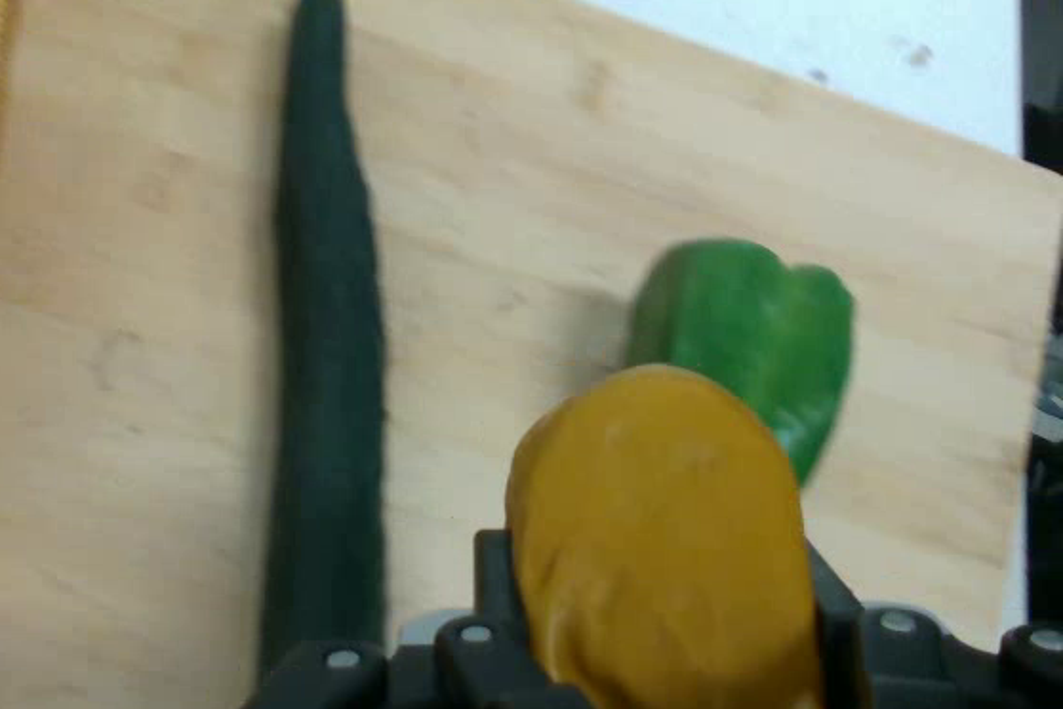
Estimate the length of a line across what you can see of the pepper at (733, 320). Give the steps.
Real size ≈ 7.0 cm
Endpoints: (653, 267), (843, 394)
Size in the image = √((843 - 653)² + (394 - 267)²) = 229 px
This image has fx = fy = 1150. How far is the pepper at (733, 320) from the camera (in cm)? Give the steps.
Distance from the camera = focal length × real size / size in the image = 1150 × 7.0 / 229 = 35.2 cm
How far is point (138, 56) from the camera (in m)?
0.41
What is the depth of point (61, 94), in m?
0.40
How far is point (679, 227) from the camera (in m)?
0.42
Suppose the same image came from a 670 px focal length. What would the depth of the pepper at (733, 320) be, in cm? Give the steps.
Distance from the camera = focal length × real size / size in the image = 670 × 7.0 / 229 = 20.5 cm
